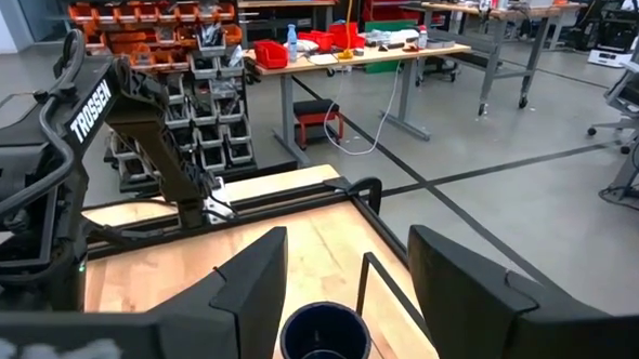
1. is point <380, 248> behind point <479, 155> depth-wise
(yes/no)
no
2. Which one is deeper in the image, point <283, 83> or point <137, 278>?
point <283, 83>
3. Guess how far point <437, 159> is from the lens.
2.78 meters
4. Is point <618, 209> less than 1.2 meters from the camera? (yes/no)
no
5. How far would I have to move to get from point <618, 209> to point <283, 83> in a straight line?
2.39 meters
